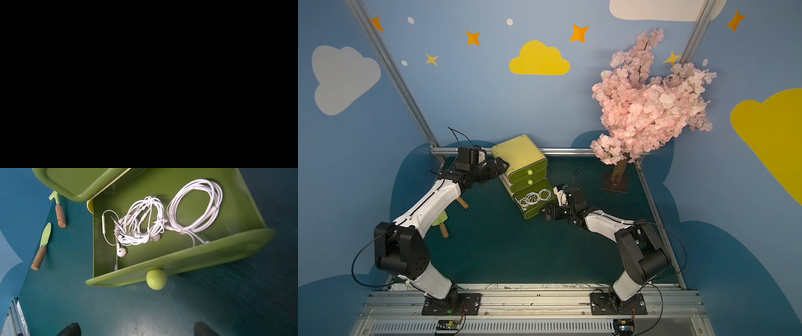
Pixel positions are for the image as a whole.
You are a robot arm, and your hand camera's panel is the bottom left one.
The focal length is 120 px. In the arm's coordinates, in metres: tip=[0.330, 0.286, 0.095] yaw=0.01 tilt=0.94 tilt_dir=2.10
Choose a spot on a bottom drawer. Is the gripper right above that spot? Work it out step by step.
Bottom drawer: pixel (241, 207)
Spot straight below the gripper: (169, 322)
Gap right in the picture ≈ 0.093 m
Gap up in the picture ≈ 0.109 m
Picture right, in the arm's axes = (cos(yaw), sin(yaw)) = (cos(0.01), sin(0.01)) = (1.000, 0.010)
Picture up, in the arm's axes = (-sin(yaw), cos(yaw)) = (-0.010, 1.000)
Move = gap right × picture right + gap up × picture up = 0.093 × (1.000, 0.010) + 0.109 × (-0.010, 1.000) = (0.092, 0.110) m
Goal = tip + move = (0.330, 0.286) + (0.092, 0.110) = (0.422, 0.396) m
Distance to move = √(0.092² + 0.110²) = 0.143 m
Lined up (within 0.02 m)? 0.143 ≥ 0.02, so no
